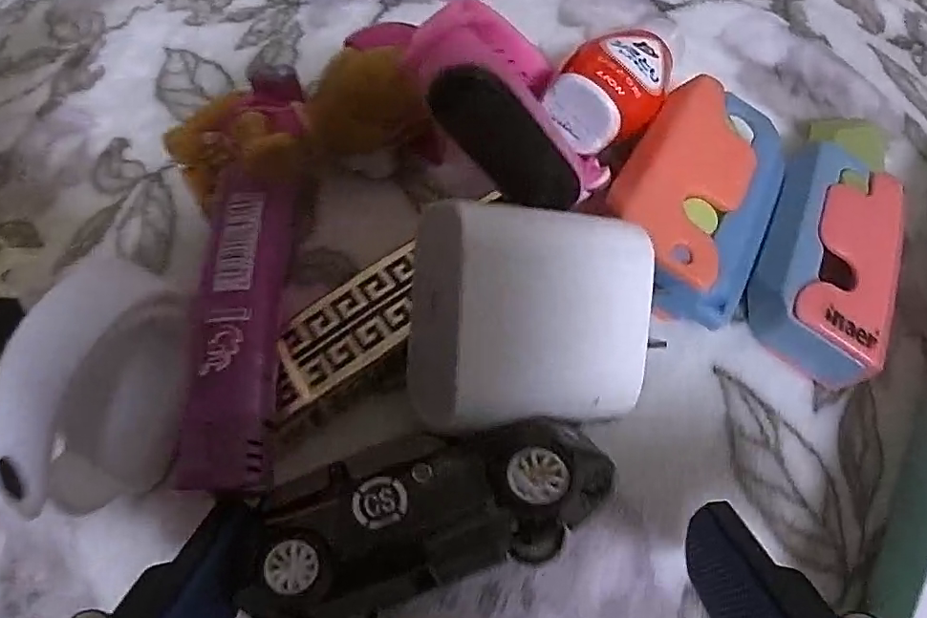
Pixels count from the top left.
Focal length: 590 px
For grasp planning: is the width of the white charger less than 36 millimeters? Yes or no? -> no
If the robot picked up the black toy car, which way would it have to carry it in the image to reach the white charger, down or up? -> up
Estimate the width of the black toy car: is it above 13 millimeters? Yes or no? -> yes
